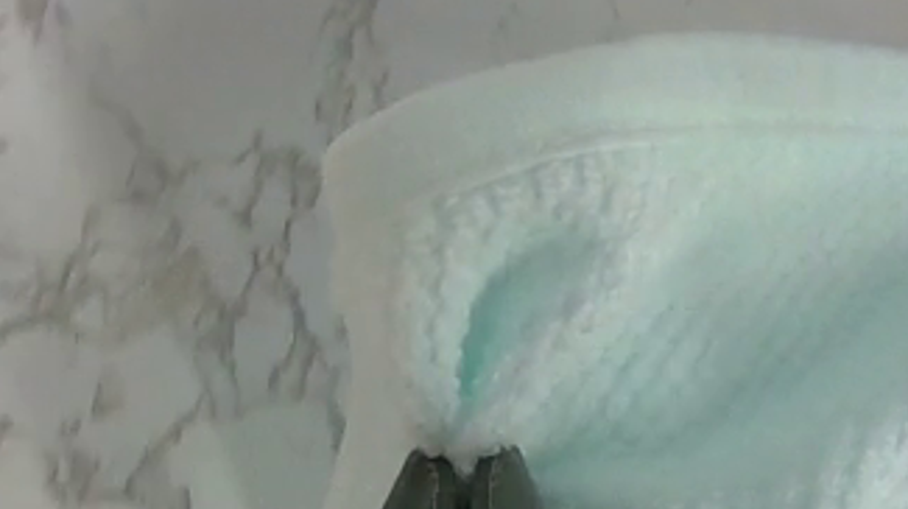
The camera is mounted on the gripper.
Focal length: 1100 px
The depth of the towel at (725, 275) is 17cm.
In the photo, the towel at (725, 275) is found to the right of the gripper.
